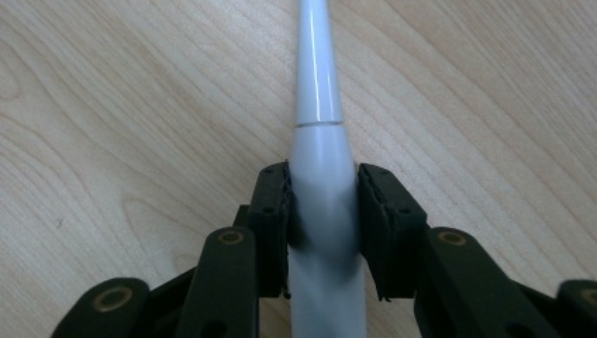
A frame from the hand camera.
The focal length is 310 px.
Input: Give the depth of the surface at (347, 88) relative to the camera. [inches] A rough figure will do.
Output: 4
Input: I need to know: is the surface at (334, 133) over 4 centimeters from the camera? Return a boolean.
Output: True
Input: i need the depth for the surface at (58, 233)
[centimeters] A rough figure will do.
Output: 11
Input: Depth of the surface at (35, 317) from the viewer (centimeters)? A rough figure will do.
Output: 12
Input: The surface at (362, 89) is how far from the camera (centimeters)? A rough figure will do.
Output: 11
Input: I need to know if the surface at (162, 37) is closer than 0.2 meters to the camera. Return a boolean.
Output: True
